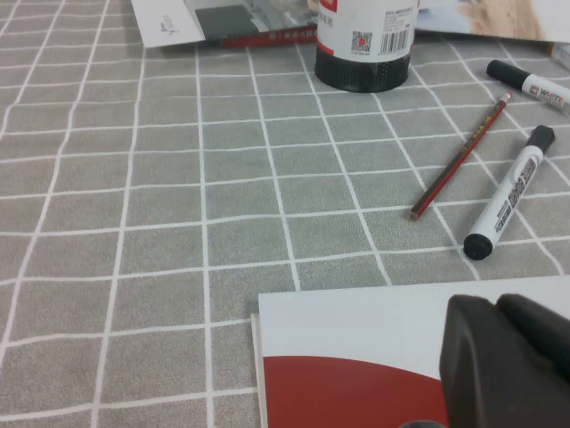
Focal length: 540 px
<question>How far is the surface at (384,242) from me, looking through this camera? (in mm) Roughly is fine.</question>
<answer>The range from the camera to the surface at (384,242) is 315 mm.</answer>
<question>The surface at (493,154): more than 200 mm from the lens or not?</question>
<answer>yes</answer>
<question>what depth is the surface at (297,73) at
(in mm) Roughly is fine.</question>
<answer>By my estimate, the surface at (297,73) is 482 mm from the camera.</answer>
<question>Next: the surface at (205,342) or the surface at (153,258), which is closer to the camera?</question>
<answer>Comparing how far the surface at (205,342) and the surface at (153,258) are from the camera, the nearer is the surface at (205,342).</answer>
